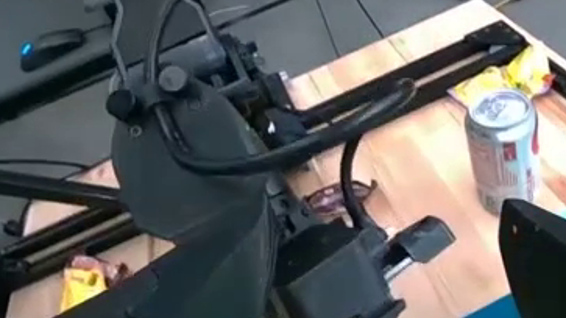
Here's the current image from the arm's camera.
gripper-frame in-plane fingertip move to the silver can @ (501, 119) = 128 mm right, 88 mm down.
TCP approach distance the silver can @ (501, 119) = 326 mm.
